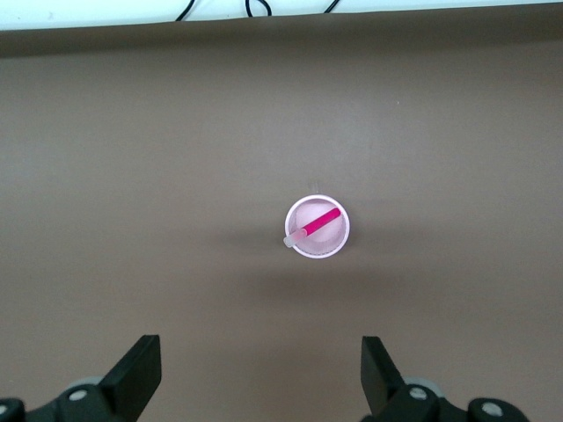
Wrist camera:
The side-to-side move that centers the gripper on the pink cup at (x=339, y=243) is 9.0 centimeters right.
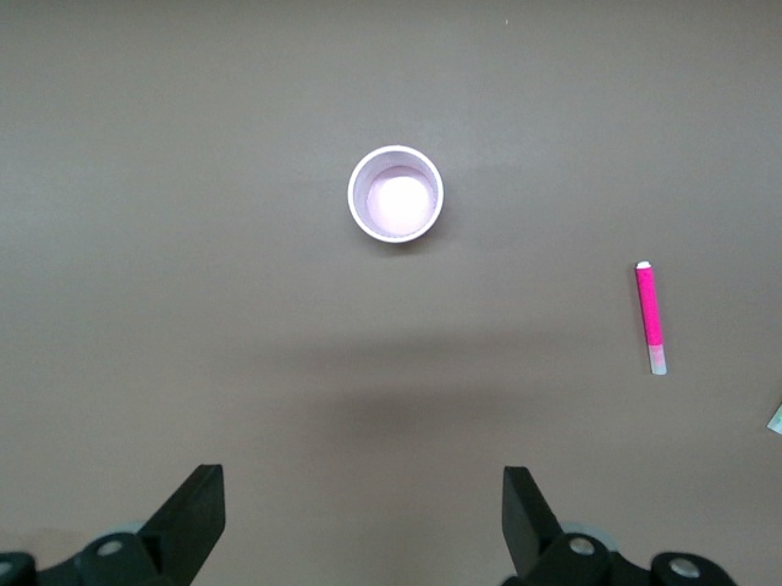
The side-to-side move that centers the gripper on the pink cup at (x=394, y=194) is 0.9 centimeters right.
